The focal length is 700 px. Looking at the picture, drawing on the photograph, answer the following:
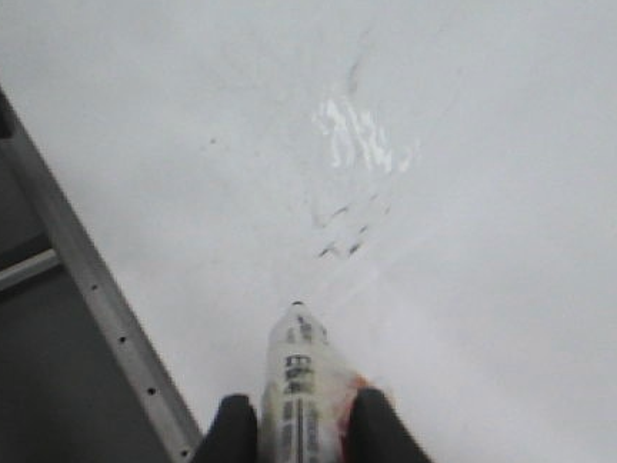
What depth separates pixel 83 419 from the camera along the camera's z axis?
3.941 feet

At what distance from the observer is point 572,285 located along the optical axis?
213 mm

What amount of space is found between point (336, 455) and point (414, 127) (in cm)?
16.9

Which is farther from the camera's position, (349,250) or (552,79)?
(349,250)

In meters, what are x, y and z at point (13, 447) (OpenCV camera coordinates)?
(-0.496, 0.364, 1.170)

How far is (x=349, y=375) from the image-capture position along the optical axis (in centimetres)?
24.9

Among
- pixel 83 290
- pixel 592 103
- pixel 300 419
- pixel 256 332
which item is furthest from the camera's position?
pixel 83 290

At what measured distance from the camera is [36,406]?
1213 mm

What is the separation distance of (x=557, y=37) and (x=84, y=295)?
0.23 metres

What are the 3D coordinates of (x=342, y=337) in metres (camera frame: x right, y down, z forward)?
(0.012, 0.039, 0.254)

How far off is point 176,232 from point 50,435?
39.93 inches

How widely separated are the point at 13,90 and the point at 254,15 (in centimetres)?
17.5

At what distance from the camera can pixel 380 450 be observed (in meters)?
0.09

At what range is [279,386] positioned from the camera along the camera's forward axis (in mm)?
119

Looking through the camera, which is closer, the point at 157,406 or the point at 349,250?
the point at 349,250

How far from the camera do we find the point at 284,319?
25.5 cm

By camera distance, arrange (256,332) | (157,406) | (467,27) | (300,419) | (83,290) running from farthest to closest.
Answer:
(83,290) → (157,406) → (256,332) → (467,27) → (300,419)

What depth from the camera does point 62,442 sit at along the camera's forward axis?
1.18 m

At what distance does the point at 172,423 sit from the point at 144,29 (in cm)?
18.5

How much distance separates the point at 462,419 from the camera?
0.23 m

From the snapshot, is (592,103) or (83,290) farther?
(83,290)

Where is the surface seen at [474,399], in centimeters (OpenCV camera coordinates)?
(5.4, 5.4, 22.4)

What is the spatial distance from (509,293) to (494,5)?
0.319ft
